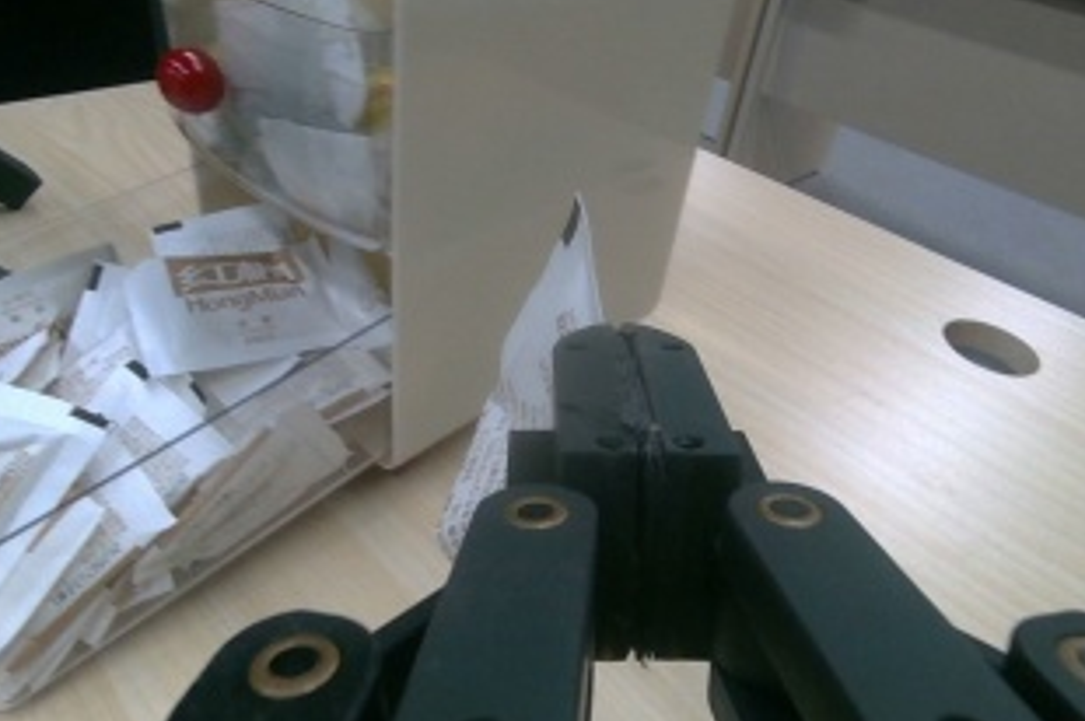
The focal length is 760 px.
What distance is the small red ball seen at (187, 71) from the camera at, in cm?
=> Somewhere near 20cm.
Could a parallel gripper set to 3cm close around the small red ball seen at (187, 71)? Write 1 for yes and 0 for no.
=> 1
